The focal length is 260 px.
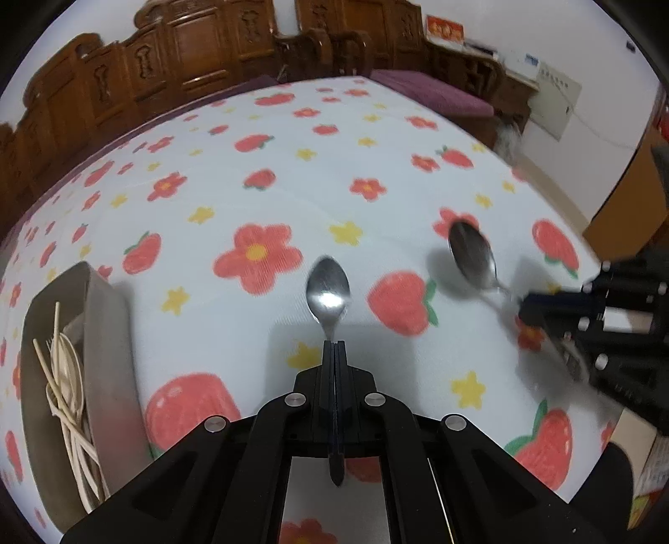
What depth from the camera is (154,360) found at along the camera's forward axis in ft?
0.490

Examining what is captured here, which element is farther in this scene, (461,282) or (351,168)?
(351,168)

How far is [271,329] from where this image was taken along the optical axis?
16.6 centimetres

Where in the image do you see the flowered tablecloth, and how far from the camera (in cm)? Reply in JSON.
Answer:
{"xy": [259, 193], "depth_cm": 23.7}

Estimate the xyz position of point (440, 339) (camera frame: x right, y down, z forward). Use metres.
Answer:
(0.073, 0.037, 0.163)

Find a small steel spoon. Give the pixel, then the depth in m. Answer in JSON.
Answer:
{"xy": [328, 293], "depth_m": 0.168}

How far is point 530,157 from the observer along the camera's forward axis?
1.142 m

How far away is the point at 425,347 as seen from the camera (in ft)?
0.526

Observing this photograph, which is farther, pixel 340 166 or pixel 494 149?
pixel 494 149

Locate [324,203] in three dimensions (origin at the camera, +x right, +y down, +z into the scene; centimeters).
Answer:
(-0.9, -7.5, 22.9)

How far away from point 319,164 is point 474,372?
0.821ft

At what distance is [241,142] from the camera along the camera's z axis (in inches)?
11.76

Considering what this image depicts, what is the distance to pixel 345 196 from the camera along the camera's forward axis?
0.765 feet

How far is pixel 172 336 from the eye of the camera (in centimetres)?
16.0

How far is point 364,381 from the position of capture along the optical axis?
9.7cm

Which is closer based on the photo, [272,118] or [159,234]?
[159,234]

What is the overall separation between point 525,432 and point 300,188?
0.943ft

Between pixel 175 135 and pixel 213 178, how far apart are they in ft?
0.725

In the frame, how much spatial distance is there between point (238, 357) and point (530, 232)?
0.309m

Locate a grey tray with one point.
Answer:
(106,334)
